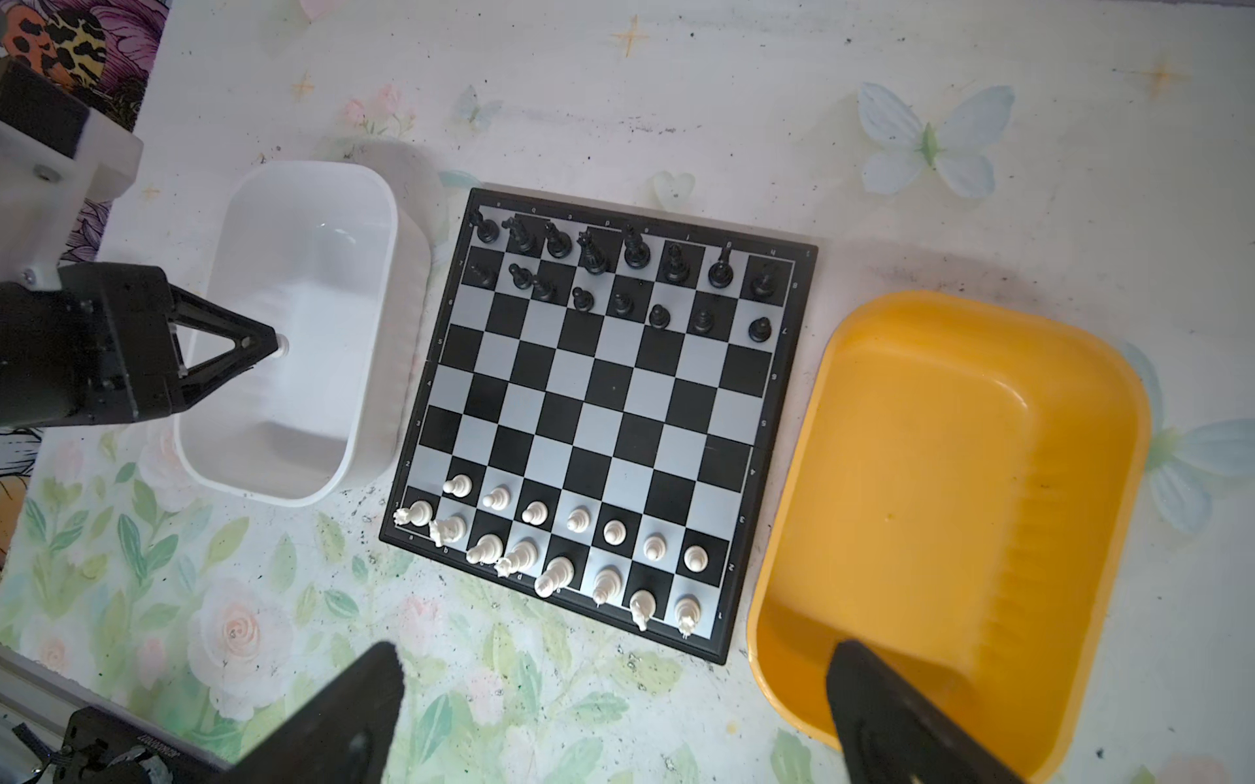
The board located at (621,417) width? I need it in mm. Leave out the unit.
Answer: 280
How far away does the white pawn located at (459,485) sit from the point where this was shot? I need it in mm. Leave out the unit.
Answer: 339
